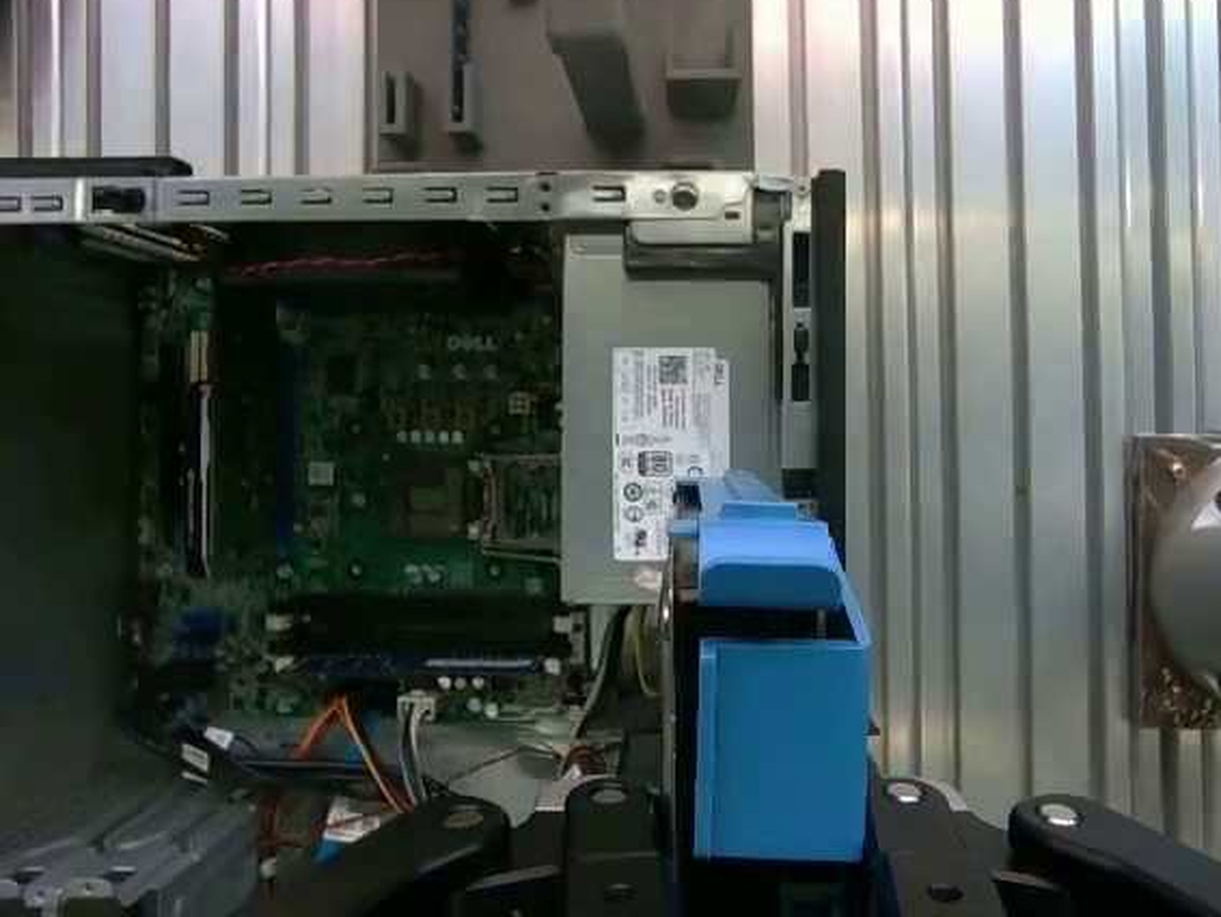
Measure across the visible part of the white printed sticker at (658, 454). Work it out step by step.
Physical size ≈ 4.3 cm
Edge pixels: (613, 454), (730, 454)
Size in the image = 730 − 613 = 117 px
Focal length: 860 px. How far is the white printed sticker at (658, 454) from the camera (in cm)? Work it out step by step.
Distance from the camera = focal length × physical size / size in the image = 860 × 4.3 / 117 = 31.6 cm
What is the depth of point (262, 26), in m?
0.481
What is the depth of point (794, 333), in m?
0.304
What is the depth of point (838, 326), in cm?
30.0
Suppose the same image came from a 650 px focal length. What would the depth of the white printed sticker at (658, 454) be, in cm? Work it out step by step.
Distance from the camera = focal length × physical size / size in the image = 650 × 4.3 / 117 = 23.9 cm
